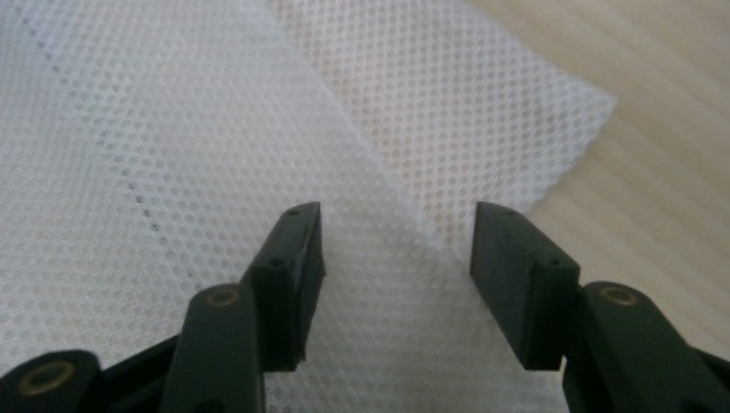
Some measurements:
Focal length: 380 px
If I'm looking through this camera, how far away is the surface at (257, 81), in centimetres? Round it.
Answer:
14 cm
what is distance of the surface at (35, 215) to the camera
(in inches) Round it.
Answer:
5 in
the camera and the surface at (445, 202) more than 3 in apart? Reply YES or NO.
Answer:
YES
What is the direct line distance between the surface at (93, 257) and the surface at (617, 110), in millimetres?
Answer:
188 mm
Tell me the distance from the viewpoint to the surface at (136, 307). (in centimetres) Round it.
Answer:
11 cm
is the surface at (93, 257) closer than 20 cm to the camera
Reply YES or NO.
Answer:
YES
